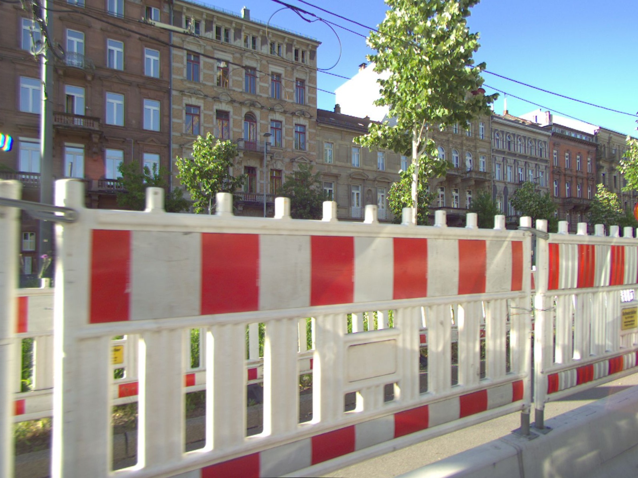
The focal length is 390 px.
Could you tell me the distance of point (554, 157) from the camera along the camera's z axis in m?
54.5

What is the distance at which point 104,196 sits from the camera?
25.3 meters

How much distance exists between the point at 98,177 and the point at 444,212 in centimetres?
3108

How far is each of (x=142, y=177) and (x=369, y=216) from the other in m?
21.1

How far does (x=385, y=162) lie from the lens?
38.4 m

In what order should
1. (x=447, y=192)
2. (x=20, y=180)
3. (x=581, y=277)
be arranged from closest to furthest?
(x=581, y=277)
(x=20, y=180)
(x=447, y=192)

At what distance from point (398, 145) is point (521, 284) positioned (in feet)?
9.18

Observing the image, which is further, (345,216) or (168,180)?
(345,216)

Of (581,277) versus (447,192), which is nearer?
(581,277)

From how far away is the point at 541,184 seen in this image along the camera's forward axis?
172 ft

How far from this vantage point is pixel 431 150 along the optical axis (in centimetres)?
596

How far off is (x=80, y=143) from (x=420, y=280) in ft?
93.5

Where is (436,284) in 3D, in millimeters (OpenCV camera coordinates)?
(526, 196, 1790)

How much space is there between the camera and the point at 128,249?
25998mm

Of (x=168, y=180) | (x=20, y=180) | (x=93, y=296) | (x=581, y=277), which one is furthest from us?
(x=168, y=180)

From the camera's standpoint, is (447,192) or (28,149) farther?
(447,192)

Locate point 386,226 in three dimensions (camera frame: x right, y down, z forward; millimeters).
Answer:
(6539, -1146, 38631)

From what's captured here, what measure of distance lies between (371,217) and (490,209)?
11.3 metres

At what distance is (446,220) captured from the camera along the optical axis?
1679 inches

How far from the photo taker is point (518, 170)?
50.5 m

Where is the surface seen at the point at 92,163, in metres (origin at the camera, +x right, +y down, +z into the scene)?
(-14.75, -4.75, 25.00)

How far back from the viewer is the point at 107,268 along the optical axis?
2474 cm

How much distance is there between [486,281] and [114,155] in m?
28.5
